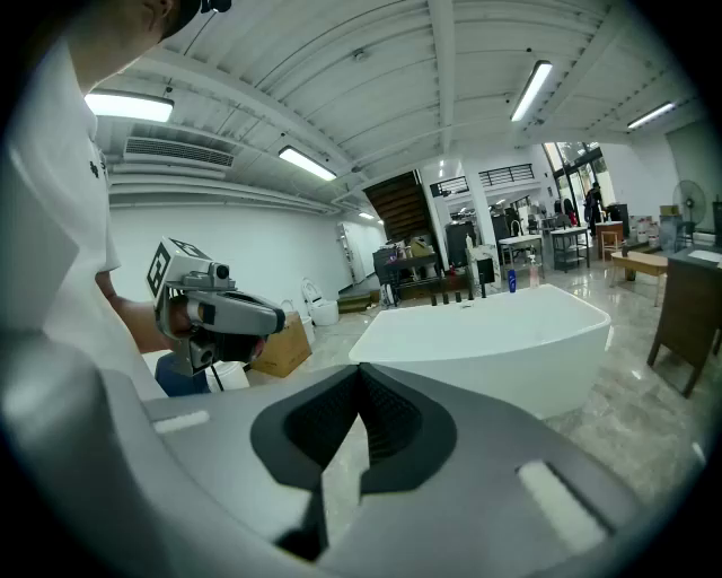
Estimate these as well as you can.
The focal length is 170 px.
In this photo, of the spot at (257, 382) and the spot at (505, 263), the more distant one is the spot at (505, 263).
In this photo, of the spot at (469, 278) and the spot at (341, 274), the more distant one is the spot at (341, 274).
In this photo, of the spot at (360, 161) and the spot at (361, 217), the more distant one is the spot at (361, 217).
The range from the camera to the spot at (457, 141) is 2.5 m.
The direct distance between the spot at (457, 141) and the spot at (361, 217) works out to 4.1 m.
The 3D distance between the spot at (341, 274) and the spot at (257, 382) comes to 3.6 m.
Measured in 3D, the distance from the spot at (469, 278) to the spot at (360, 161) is 3.1 m.
